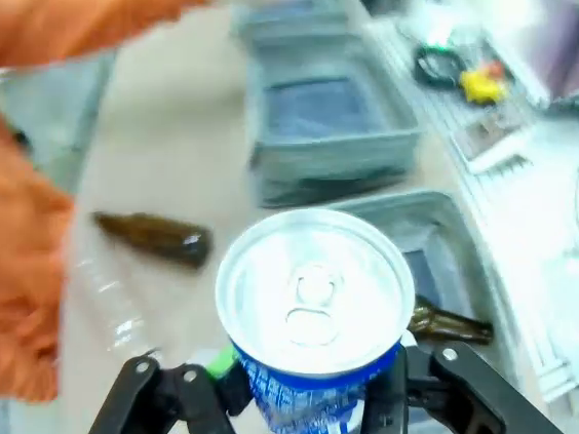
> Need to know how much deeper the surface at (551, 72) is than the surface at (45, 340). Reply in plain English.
Something like 0.203 m.
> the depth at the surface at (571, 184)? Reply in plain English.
Approximately 0.622 m.
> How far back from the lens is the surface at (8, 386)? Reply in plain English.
0.415 m, roughly.
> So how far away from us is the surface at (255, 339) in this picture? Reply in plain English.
Maybe 0.088 m.
